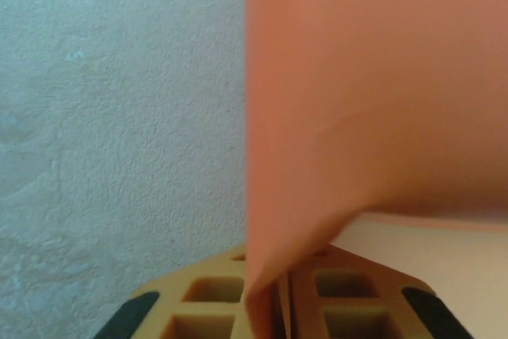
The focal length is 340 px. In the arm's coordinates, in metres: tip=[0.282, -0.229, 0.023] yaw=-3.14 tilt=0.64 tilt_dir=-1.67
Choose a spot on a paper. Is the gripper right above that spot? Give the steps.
Paper: at (392, 77)
Spot straight below the gripper: (276, 247)
Offset right in the picture ≈ 0.037 m
Offset up in the picture ≈ 0.053 m
Picture right, in the arm's axes = (cos(yaw), sin(yaw)) = (cos(-3.14), sin(-3.14)) = (-1.000, -0.002)
Picture up, in the arm's axes = (-sin(yaw), cos(yaw)) = (0.002, -1.000)
Move = offset right × picture right + offset up × picture up = 0.037 × (-1.000, -0.002) + 0.053 × (0.002, -1.000) = (-0.037, -0.053) m
New position = tip + move = (0.282, -0.229) + (-0.037, -0.053) = (0.245, -0.282) m
Distance to move = √((-0.037)² + (-0.053)²) = 0.065 m
Lined up (within 0.02 m)? 0.065 ≥ 0.02, so no
